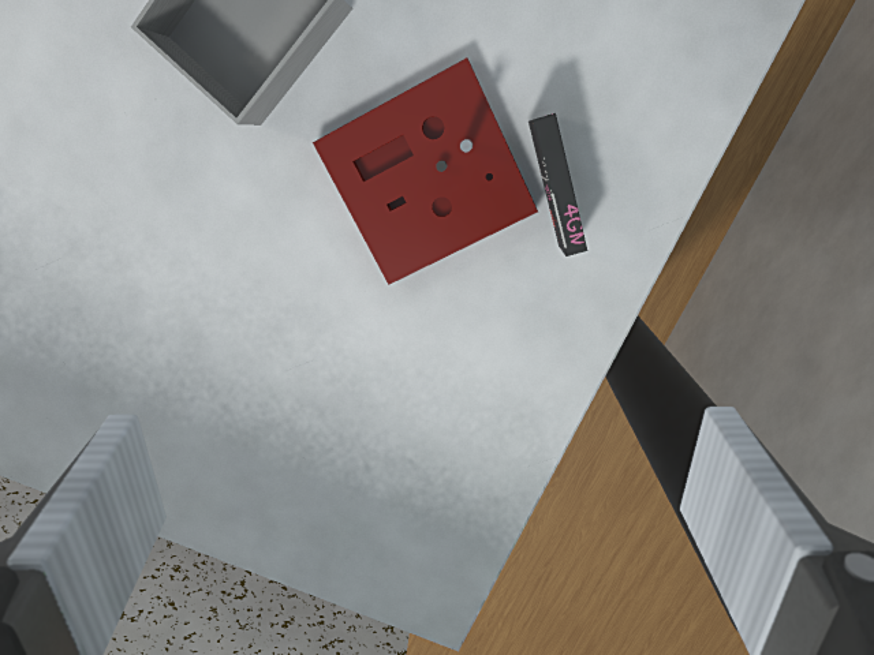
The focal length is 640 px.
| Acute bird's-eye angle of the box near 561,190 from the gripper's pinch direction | 74 degrees |
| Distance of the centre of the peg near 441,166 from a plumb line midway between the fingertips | 5 cm |
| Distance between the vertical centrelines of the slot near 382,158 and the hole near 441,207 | 4 cm |
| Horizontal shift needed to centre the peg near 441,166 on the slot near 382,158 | 3 cm |
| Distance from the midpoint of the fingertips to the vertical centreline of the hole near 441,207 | 2 cm |
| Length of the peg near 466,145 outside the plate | 4 cm |
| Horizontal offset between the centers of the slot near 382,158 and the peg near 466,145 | 5 cm |
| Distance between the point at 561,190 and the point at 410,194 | 9 cm |
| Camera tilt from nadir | 17 degrees |
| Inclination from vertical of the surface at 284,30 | 90 degrees |
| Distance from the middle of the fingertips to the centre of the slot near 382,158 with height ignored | 7 cm |
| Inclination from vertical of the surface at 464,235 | 90 degrees |
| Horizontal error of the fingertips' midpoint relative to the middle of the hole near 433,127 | 7 cm |
